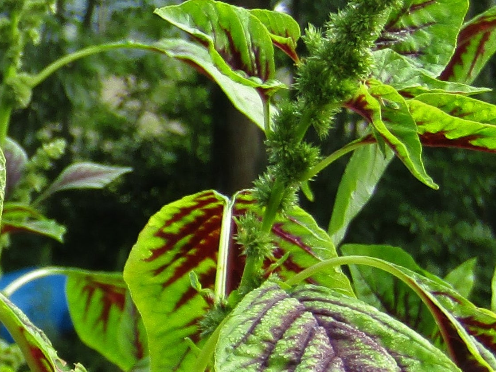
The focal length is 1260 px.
The camera's distance to the red-veined leaf at column 392, row 125 comes out to 45.0 centimetres.
From the camera's viewpoint, the closer of the bristly flower cluster at column 332, row 75 and the green leaf at column 222, row 76 is the bristly flower cluster.
The distance of the red-veined leaf at column 392, row 125 from the green leaf at column 222, row 76 is about 10.0 centimetres.
